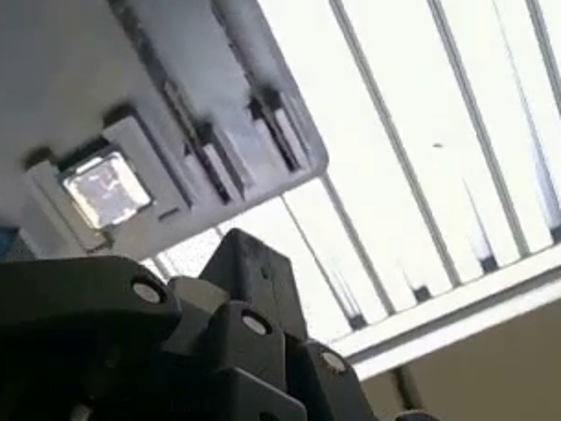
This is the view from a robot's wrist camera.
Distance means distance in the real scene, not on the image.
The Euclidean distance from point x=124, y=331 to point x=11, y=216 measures 28.9 cm.
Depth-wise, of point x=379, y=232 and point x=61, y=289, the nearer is point x=61, y=289.
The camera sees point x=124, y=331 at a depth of 10.2 cm.
